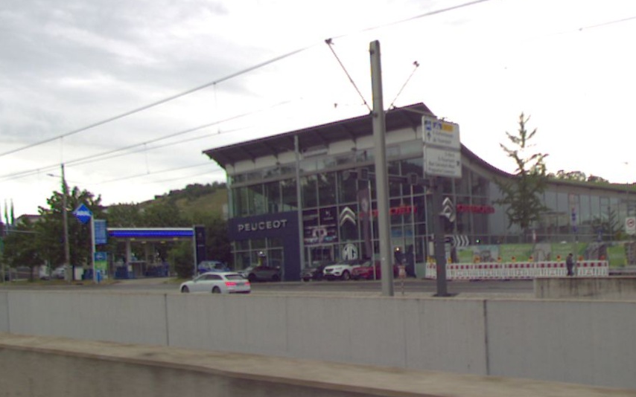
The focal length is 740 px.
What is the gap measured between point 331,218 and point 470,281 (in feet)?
57.8

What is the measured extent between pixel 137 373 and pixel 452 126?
69.7ft

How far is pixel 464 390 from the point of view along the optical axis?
13105 millimetres

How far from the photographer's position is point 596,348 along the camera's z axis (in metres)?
11.3

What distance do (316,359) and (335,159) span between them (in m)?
45.4

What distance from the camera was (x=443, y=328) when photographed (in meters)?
13.5

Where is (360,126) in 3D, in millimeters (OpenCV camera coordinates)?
(3321, -5366, 57478)

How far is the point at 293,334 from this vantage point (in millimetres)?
16548

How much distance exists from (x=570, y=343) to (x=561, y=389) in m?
0.76

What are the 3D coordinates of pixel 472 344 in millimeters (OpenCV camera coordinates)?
(2790, 2552, 13014)

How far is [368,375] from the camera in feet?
48.7

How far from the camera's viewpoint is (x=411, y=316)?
1407cm

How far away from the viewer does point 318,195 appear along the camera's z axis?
205 ft

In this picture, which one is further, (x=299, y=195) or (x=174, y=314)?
(x=299, y=195)

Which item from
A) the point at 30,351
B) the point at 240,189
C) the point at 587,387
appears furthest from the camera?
the point at 240,189

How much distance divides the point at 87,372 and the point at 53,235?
60222 mm

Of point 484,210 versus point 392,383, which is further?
point 484,210

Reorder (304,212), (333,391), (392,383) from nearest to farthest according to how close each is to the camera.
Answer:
(392,383), (333,391), (304,212)

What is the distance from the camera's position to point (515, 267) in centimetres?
4389

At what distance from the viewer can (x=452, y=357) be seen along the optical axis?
1333cm

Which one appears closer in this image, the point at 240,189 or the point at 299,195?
the point at 299,195

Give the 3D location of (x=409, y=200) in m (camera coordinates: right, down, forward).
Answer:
(6.98, 0.13, 55.68)

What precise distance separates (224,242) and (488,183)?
26.3 meters
